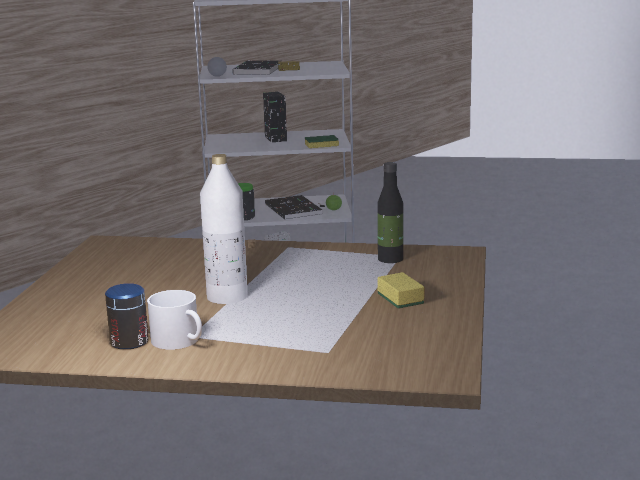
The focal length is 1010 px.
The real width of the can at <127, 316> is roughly 7 cm.
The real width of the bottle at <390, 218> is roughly 6 cm.
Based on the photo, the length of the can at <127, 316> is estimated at 12 cm.
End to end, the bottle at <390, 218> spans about 23 cm.
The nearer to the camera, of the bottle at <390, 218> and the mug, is the mug.
